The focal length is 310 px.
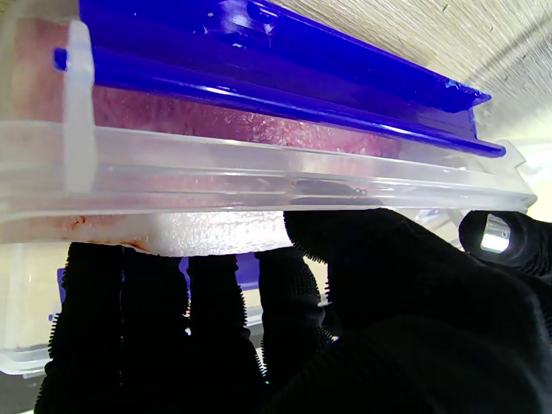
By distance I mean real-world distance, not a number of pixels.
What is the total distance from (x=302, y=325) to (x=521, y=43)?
6.51 inches

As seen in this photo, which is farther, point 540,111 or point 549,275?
point 540,111

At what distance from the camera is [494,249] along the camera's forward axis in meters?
0.14

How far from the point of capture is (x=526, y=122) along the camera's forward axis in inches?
9.42

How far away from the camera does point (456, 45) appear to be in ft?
0.47

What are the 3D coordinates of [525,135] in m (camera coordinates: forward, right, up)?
(0.260, 0.189, 0.055)

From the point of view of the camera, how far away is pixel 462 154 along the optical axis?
13.2 cm

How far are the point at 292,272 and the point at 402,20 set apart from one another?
0.10 meters

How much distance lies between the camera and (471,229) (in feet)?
0.46

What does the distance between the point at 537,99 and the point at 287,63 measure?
19.9cm

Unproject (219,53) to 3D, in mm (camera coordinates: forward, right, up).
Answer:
(87, -16, 43)

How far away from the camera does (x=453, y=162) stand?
12.9cm

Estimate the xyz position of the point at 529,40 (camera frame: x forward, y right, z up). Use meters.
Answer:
(0.159, 0.118, 0.078)

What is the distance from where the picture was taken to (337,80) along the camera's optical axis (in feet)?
0.36

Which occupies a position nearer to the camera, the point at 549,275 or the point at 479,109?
the point at 549,275

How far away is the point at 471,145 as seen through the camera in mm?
131

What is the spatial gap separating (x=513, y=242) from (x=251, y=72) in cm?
12.1

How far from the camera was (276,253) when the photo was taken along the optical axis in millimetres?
117

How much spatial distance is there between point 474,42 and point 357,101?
0.240 ft

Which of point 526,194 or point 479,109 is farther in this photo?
point 479,109

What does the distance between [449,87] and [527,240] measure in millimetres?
68
